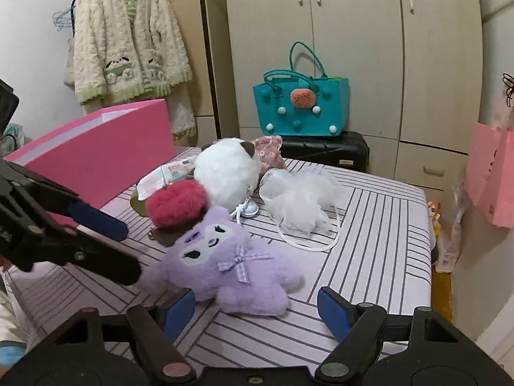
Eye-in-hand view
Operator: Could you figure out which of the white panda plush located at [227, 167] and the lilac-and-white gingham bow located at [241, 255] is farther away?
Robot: Between the white panda plush located at [227, 167] and the lilac-and-white gingham bow located at [241, 255], the more distant from the lens is the white panda plush.
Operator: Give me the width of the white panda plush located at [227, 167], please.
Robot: The white panda plush located at [227, 167] measures 6.5 centimeters across.
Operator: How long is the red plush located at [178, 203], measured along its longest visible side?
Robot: The estimate for the length of the red plush located at [178, 203] is 6.0 centimeters.
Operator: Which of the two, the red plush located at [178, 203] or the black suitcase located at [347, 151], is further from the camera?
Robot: Comparing the red plush located at [178, 203] with the black suitcase located at [347, 151], the object at greater depth is the black suitcase.
